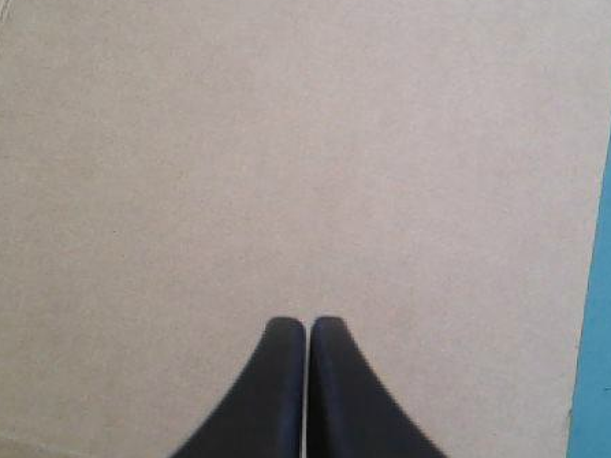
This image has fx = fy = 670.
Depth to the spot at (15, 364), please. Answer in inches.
11.1 in
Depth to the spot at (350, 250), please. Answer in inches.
11.5 in
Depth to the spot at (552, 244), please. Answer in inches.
11.5 in
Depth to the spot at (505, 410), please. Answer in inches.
11.0 in
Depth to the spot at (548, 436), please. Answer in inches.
10.9 in
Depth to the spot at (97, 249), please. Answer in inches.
11.5 in
